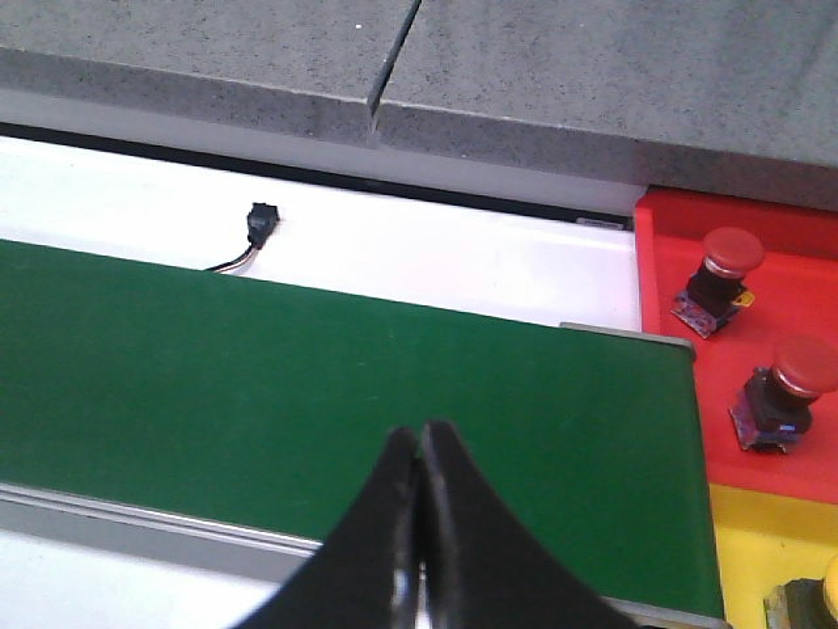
[INFO] gripper-frame vertical shift to the yellow tray @ (x=767, y=551): 191 mm down.
[INFO] gripper approach offset of the green belt @ (x=327, y=393): 208 mm.
[INFO] the yellow tray @ (x=767, y=551) lateral offset from the jaws: 195 mm to the right.
[INFO] the yellow tray @ (x=767, y=551) depth: 368 mm.
